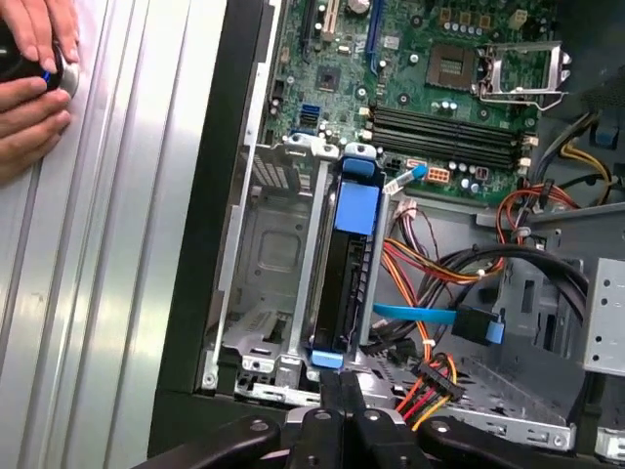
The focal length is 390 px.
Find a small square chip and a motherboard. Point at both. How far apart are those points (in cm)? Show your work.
Small square chip: at (450, 67), depth ≈ 36.0 cm
Motherboard: at (387, 73), depth ≈ 36.1 cm
Offset in the image plane ≈ 6.0 cm
Depth offset = 36.1 − 36.0 = 0.1 cm
Total distance = √(offset in the image plane² + depth offset²) = √(6.0² + 0.1²) = 6.0 cm
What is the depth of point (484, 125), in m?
0.353
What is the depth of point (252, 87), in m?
0.203
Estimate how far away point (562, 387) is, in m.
0.270
